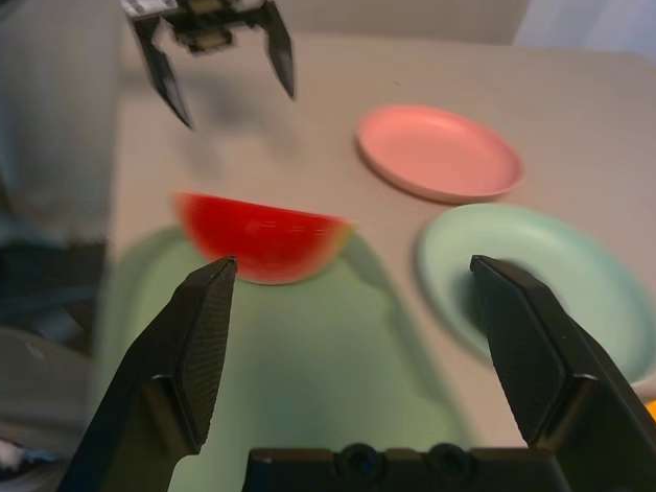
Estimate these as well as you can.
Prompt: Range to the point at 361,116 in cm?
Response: about 50.5 centimetres

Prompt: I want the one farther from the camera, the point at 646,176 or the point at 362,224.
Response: the point at 646,176

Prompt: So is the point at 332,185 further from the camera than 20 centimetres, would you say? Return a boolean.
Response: true

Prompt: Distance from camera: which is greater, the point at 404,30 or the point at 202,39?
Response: the point at 404,30

